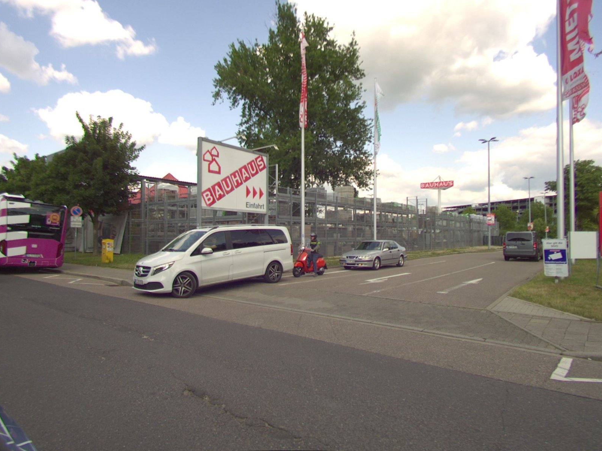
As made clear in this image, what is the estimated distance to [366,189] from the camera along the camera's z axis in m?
36.1

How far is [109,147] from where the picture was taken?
2464cm

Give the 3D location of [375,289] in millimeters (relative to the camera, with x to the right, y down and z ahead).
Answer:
(2155, 1797, 10924)

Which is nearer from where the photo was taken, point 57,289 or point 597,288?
point 597,288

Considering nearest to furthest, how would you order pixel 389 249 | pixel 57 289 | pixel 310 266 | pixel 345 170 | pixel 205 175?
pixel 57 289
pixel 310 266
pixel 205 175
pixel 389 249
pixel 345 170

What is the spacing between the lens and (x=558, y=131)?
12.3 m

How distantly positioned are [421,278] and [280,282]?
5.30m

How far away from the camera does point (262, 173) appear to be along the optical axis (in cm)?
1861

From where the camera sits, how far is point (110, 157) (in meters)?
25.2

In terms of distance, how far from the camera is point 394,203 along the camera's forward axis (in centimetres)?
3439

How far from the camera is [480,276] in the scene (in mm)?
14687

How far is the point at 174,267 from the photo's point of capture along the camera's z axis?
9.76 m

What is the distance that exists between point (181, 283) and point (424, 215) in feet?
109

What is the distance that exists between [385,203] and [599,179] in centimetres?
1527

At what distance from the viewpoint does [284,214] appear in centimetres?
2151

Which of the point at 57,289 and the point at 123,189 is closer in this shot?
the point at 57,289

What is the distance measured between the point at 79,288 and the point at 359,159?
26.4 metres

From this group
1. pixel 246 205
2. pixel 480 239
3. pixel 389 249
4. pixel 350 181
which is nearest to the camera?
pixel 246 205

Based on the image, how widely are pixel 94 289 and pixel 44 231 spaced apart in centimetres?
729

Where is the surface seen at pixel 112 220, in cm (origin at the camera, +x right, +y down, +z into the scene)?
(-1484, -35, 2915)

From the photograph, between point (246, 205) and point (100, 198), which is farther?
point (100, 198)

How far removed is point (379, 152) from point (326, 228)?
19.6 ft

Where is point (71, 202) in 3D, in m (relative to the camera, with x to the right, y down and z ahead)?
(-15.58, -1.53, 25.12)
